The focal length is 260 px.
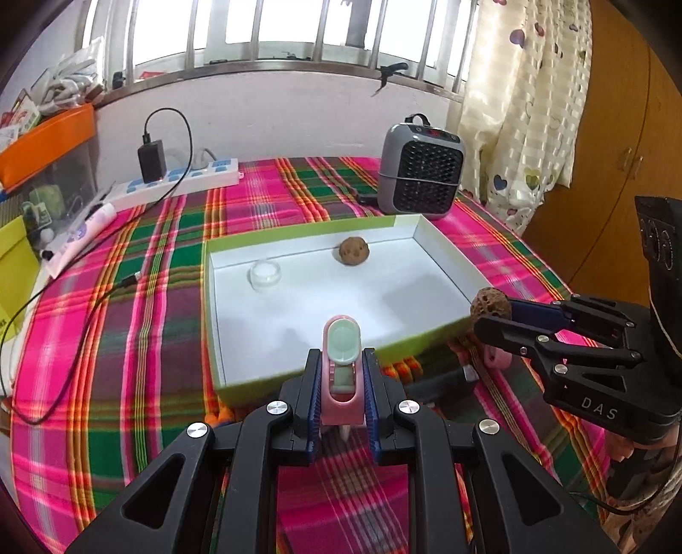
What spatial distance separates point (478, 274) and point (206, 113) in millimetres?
574

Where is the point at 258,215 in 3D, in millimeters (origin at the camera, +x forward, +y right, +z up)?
(315, -105, 94)

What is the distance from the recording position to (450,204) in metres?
0.337

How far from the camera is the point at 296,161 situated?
1.574 feet

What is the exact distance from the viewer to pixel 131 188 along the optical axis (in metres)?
0.312

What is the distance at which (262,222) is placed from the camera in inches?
12.01

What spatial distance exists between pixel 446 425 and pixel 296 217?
0.972 feet

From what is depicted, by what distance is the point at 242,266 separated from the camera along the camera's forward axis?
244 mm

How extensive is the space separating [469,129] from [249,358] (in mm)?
766

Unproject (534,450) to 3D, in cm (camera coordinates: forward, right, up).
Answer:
(13.9, 15.8, -13.1)

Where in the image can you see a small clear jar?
[264, 274]

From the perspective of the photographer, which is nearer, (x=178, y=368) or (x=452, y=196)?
(x=178, y=368)

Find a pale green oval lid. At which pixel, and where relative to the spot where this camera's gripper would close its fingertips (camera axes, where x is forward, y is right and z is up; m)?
(342,353), offset (-0.023, 0.001, 0.008)

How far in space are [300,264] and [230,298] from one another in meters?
0.077

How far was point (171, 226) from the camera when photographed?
285 millimetres

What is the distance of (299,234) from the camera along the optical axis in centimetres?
25.2

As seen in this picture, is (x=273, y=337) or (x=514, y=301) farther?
(x=273, y=337)

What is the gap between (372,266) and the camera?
0.877 feet

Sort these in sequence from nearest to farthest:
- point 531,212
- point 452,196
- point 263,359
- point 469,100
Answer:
point 263,359, point 452,196, point 469,100, point 531,212
